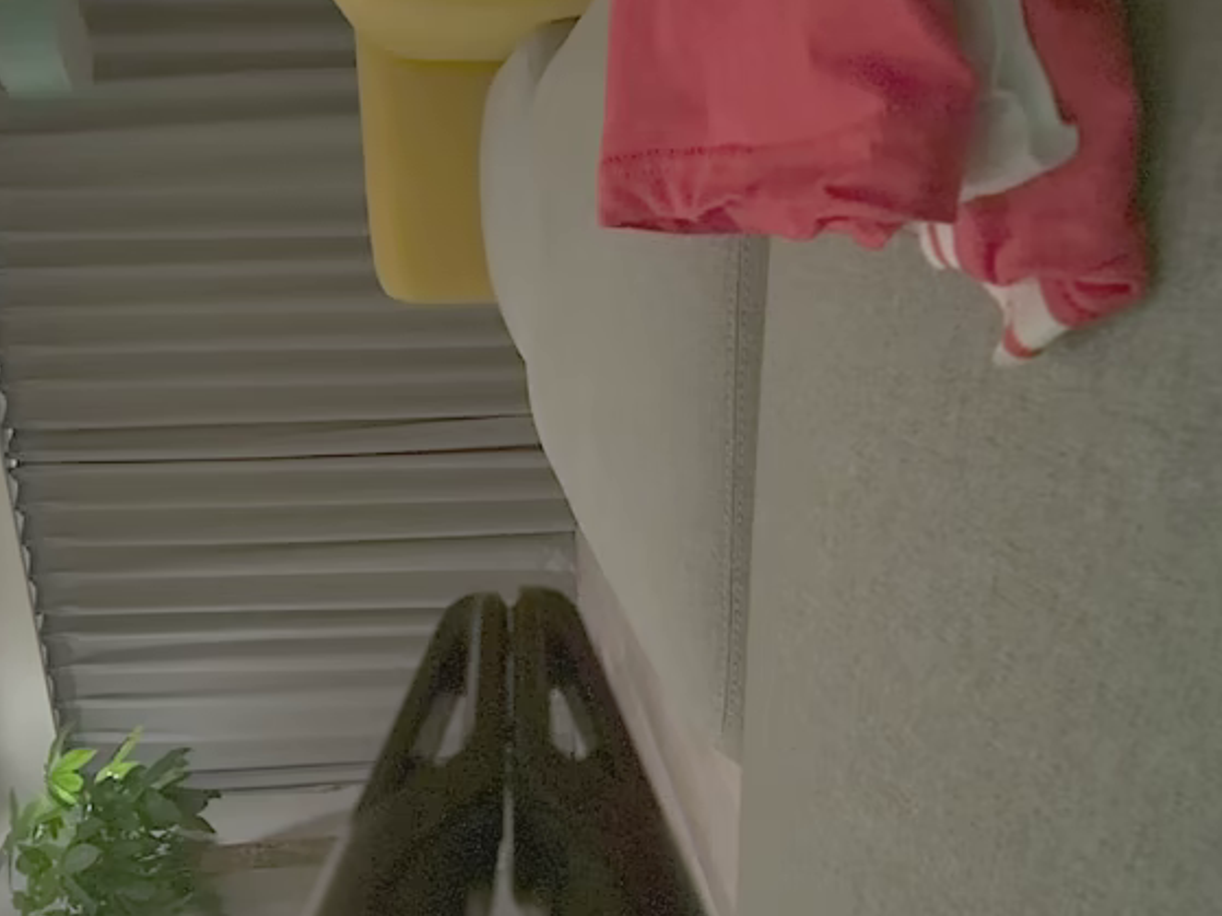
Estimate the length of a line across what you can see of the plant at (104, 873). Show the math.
Actual span ≈ 59.1 cm
Edge pixels: (13, 888), (203, 857)
Span in pixels = √((203 - 13)² + (888 - 857)²) = 193 px
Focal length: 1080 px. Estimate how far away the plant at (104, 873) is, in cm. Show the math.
Distance = focal length · actual span / span in pixels = 1080 · 59.1 / 193 = 330.7 cm
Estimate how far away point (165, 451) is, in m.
3.801
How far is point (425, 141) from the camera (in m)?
2.660
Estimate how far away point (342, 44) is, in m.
3.369
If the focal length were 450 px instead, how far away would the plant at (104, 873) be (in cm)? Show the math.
Distance = focal length · actual span / span in pixels = 450 · 59.1 / 193 = 137.8 cm
